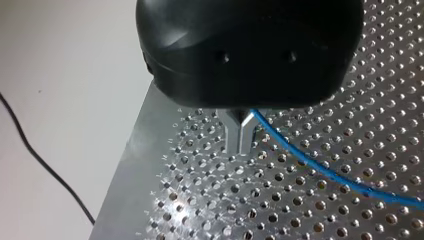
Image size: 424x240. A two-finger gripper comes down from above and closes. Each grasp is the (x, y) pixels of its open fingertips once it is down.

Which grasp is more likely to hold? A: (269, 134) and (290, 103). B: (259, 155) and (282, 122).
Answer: B

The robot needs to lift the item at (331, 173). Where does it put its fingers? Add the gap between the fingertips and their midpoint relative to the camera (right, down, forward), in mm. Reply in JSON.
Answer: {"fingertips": [[284, 175], [315, 136]], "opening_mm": 53, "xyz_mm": [85, 26, 303]}

